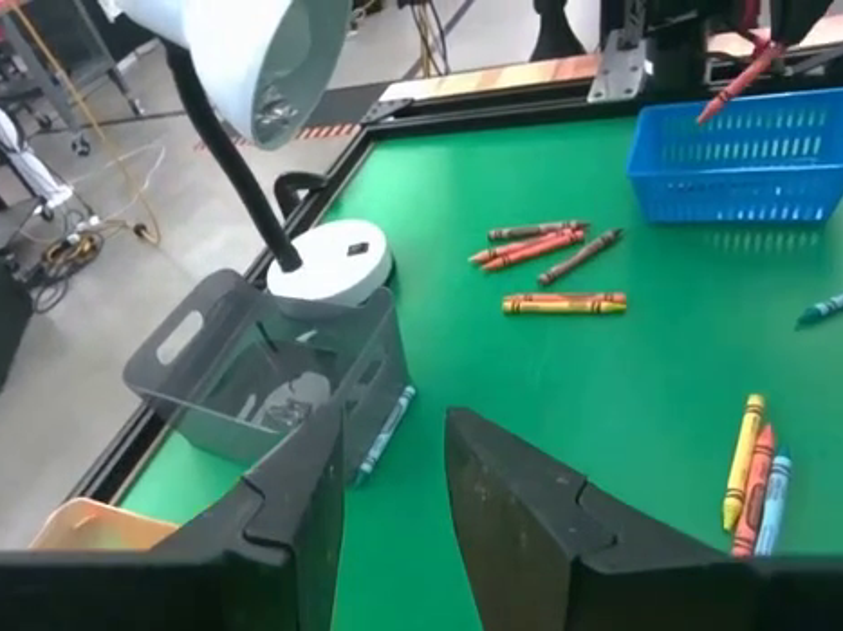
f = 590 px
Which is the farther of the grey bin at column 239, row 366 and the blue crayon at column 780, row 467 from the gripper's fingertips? The grey bin.
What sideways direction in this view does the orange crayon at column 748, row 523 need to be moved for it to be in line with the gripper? Left.
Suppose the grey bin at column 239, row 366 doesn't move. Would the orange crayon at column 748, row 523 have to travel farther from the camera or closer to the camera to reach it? Farther.
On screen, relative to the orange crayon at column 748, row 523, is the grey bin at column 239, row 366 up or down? Up.
